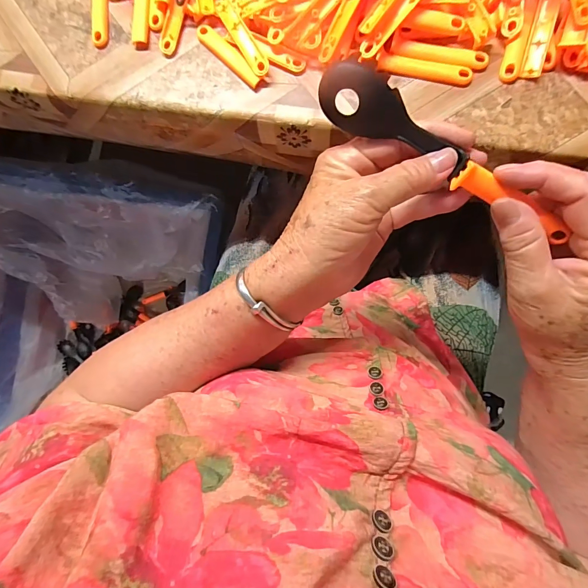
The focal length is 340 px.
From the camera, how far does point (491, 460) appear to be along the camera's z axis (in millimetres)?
227

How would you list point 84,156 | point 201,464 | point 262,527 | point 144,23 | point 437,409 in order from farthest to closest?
1. point 84,156
2. point 144,23
3. point 437,409
4. point 201,464
5. point 262,527

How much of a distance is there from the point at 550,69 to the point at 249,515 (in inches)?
14.62

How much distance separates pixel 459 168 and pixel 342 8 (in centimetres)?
16.9

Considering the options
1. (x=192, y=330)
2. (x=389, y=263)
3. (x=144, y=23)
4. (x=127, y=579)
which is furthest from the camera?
(x=389, y=263)

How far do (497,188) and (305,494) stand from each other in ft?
0.654

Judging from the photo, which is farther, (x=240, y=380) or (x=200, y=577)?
(x=240, y=380)

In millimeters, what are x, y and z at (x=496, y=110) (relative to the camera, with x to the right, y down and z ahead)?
(158, -143, 269)

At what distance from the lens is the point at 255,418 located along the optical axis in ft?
0.637

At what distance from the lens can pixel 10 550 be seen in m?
0.135

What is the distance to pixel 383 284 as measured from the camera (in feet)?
1.416

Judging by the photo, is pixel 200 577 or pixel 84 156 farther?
pixel 84 156

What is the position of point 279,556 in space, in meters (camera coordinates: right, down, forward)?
(-0.006, 0.116, 0.152)

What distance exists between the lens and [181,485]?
17.7 centimetres

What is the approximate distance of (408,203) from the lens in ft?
0.771

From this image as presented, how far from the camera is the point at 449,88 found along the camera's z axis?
274 mm

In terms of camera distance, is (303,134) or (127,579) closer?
(127,579)

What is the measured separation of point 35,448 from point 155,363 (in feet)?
0.251

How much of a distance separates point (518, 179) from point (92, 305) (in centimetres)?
95.2

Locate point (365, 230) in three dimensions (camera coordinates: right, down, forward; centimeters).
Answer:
(4.2, -3.7, 20.0)

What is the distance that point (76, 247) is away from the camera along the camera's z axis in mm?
718

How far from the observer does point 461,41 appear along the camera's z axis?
0.894ft

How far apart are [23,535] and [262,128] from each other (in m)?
0.300
